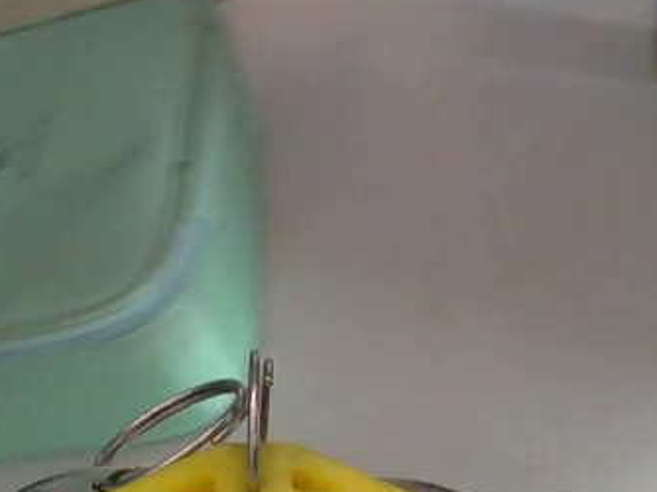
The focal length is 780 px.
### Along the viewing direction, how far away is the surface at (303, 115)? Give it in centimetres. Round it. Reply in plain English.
The depth of the surface at (303, 115) is 49 centimetres.

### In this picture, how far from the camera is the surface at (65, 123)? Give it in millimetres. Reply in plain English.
Seen from the camera, the surface at (65, 123) lies at a depth of 378 millimetres.

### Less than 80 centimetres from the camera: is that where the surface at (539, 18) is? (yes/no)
yes

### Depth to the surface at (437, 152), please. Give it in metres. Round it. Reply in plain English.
The distance between the lens and the surface at (437, 152) is 0.44 metres.

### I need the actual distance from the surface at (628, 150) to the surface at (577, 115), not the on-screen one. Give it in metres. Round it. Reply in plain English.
The real-world distance between the surface at (628, 150) and the surface at (577, 115) is approximately 0.04 metres.

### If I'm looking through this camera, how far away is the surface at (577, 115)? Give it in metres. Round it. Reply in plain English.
Along the camera's viewing axis, the surface at (577, 115) is 0.43 metres out.

